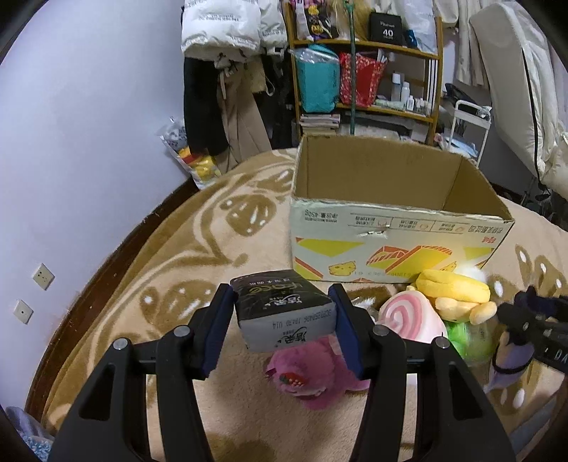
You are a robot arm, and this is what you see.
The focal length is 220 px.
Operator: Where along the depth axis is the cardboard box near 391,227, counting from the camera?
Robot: It's about 165 mm away.
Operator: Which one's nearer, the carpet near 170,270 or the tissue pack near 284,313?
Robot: the tissue pack
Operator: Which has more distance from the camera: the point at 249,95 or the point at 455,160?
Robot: I'd go with the point at 249,95.
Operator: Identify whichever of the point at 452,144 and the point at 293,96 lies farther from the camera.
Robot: I think the point at 293,96.
